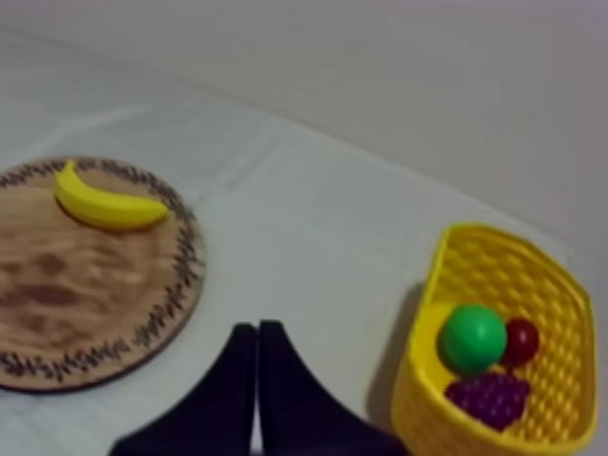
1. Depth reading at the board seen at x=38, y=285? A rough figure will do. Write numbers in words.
thirty-nine centimetres
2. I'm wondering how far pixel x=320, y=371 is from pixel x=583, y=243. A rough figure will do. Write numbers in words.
forty-six centimetres
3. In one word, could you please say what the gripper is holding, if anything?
Nothing
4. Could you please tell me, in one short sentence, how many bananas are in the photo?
There is one banana.
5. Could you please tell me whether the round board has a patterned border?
Yes, it does.
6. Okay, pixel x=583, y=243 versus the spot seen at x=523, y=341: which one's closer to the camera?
the spot seen at x=523, y=341
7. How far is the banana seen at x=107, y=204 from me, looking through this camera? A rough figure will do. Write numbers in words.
forty-four centimetres
